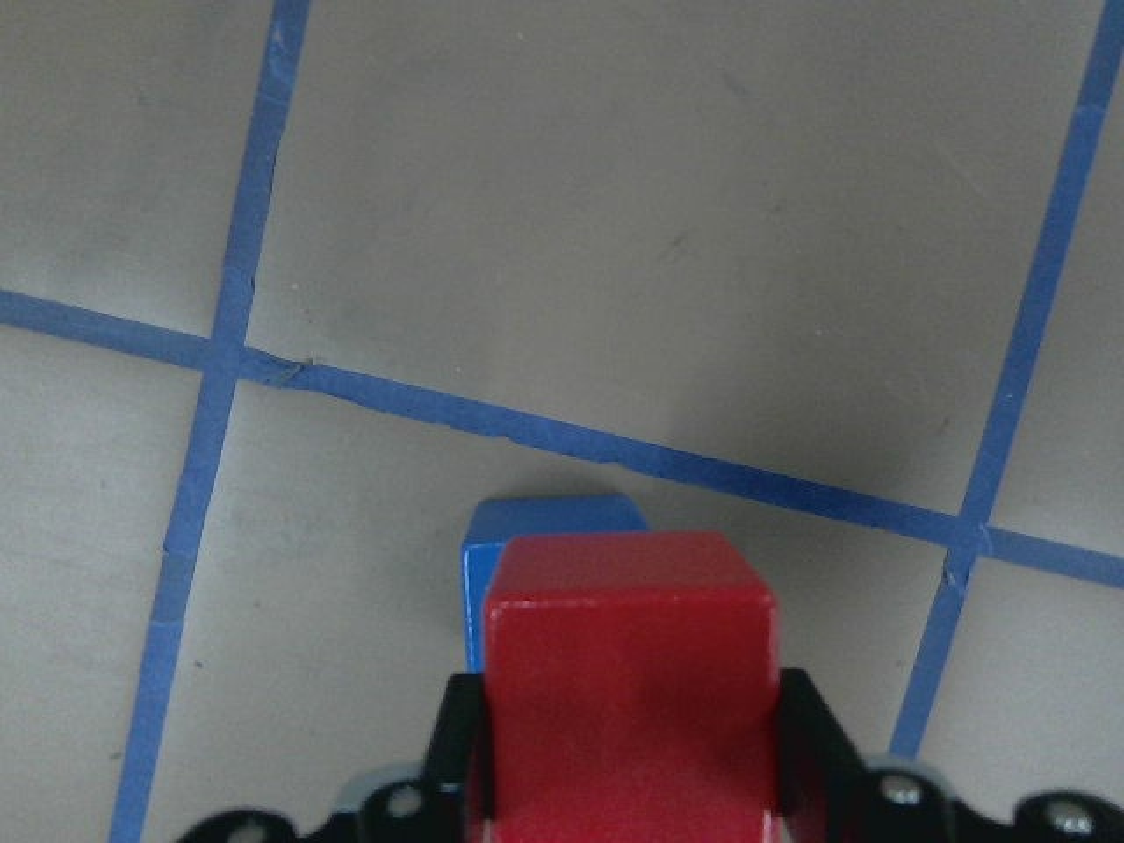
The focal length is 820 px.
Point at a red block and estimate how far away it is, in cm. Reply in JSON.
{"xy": [634, 675], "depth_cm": 14.0}
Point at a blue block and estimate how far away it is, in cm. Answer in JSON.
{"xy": [606, 513], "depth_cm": 23.0}
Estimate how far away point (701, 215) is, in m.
0.24
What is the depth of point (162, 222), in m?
0.24
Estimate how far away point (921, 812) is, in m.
0.10
